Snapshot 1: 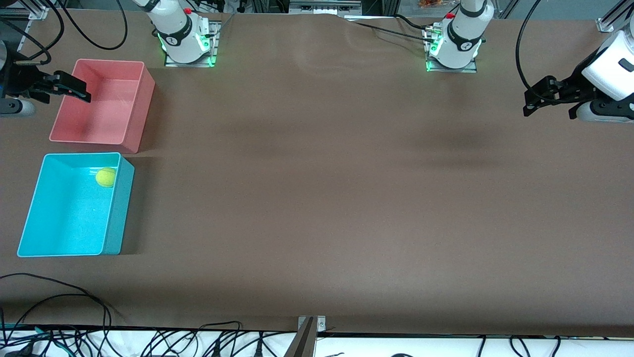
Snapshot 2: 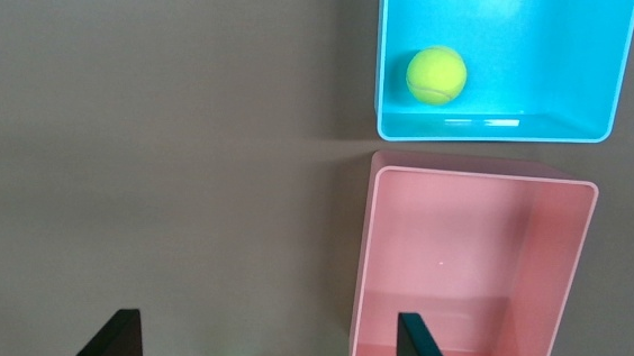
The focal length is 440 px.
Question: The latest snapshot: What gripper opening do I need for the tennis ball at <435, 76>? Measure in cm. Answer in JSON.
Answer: {"answer_cm": 6.1}

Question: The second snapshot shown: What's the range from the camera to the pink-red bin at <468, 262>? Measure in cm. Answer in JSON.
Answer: {"answer_cm": 59.3}

